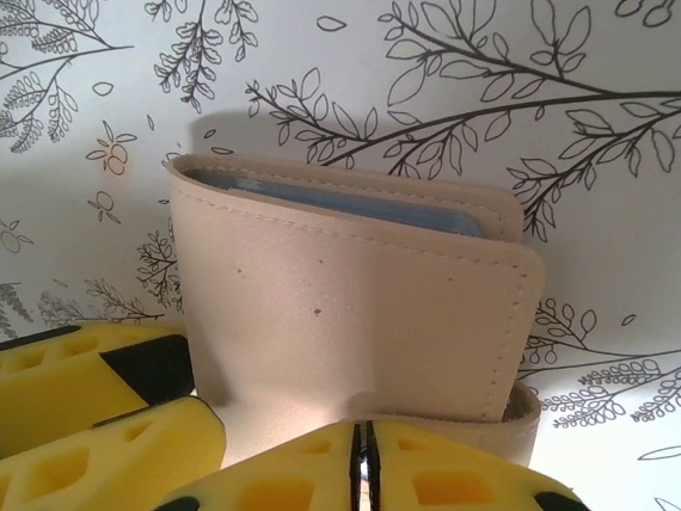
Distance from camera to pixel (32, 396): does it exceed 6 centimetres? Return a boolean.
True
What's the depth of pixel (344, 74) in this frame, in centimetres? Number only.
8.8
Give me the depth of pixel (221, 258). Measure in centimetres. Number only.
9.4
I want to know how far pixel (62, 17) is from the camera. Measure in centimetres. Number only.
10.9
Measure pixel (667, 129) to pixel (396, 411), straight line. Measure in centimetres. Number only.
6.8
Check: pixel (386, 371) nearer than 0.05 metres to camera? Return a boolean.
False
